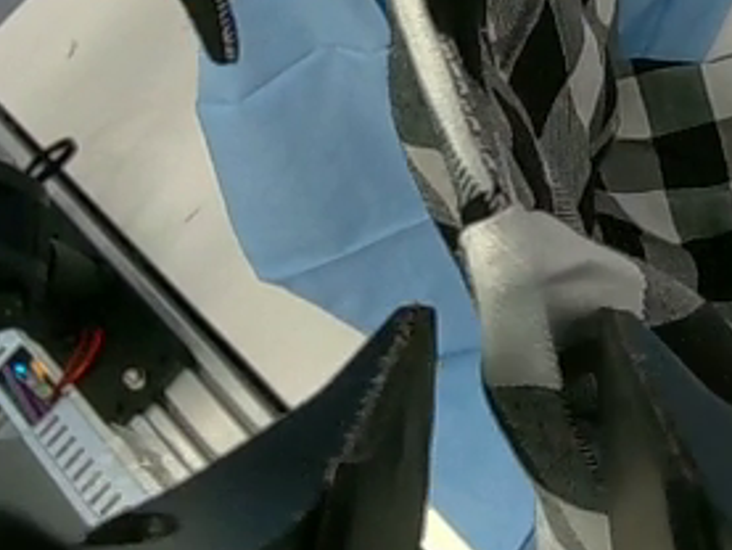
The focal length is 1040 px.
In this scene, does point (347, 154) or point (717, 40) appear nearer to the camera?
point (347, 154)

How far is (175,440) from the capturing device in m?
0.70

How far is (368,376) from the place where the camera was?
0.375 feet

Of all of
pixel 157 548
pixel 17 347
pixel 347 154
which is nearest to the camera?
pixel 157 548

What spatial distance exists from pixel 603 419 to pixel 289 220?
1.326 ft

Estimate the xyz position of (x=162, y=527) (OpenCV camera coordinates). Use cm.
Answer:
(-1.4, 1.7, 7.7)

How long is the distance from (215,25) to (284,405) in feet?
1.69

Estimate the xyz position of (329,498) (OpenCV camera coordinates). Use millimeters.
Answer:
(-3, 17, 83)

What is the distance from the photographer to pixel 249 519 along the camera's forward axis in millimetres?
78

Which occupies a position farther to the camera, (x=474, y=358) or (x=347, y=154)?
(x=474, y=358)

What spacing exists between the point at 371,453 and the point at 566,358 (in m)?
0.06

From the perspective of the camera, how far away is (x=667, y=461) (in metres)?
0.09

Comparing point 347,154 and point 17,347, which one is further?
point 17,347

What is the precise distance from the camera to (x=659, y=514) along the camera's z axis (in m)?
0.07

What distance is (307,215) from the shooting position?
52.0 centimetres

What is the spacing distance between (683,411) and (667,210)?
1.782 feet

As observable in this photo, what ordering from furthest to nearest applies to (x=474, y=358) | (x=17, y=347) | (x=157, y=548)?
(x=17, y=347) → (x=474, y=358) → (x=157, y=548)

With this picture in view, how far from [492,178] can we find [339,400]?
0.152 ft

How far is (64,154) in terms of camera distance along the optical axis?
2.655ft

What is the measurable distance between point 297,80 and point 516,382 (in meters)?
0.33

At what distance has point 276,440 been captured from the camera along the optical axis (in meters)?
0.10

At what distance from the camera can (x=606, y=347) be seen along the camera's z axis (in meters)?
0.13

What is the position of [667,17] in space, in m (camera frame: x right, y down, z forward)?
(0.198, -0.169, 0.651)
